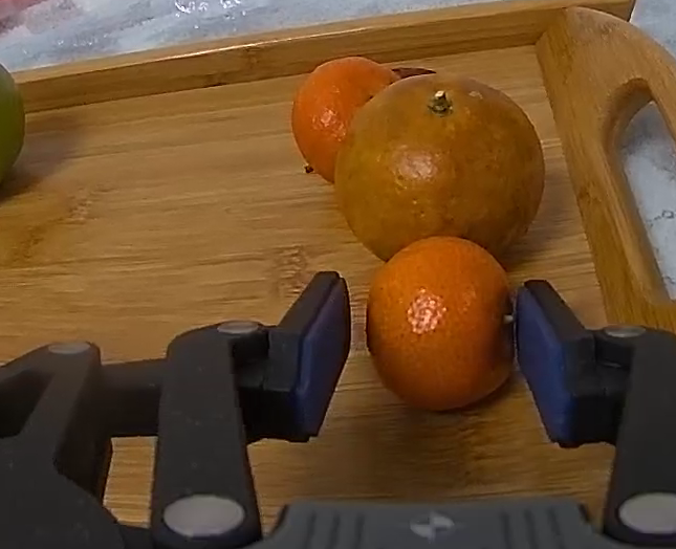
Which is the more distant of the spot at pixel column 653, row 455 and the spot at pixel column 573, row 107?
spot at pixel column 573, row 107
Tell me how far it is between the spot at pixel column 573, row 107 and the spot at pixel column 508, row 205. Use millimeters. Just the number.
80
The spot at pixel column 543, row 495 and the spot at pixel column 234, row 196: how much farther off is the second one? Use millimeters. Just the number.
101
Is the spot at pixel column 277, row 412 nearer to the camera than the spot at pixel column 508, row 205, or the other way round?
spot at pixel column 277, row 412
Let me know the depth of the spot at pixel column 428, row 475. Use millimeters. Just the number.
164
